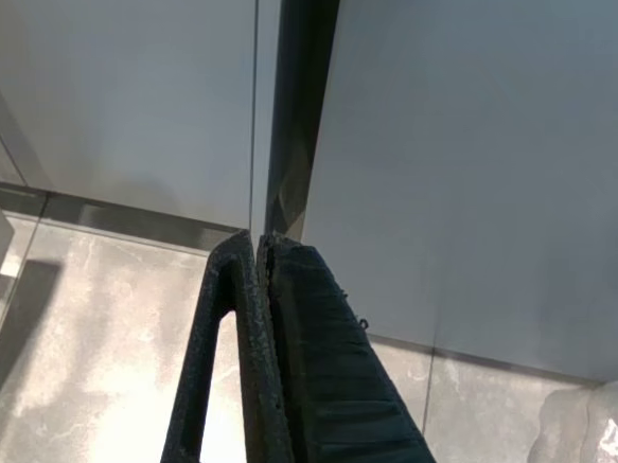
Compute the depth of the spot at pixel (55,367) in camera coordinates. [mm] Format: JSON
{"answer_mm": 808}
How far is the spot at pixel (472,102) to the spot at pixel (294,180), in mm? Format: JSON
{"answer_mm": 208}
Tell me the distance between the camera and the spot at pixel (122,0). [mm] Format: JSON
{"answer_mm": 523}
Identify whichever of the spot at pixel (472,102) and the spot at pixel (448,242) lies farther from the camera. Format: JSON
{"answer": "spot at pixel (448,242)"}
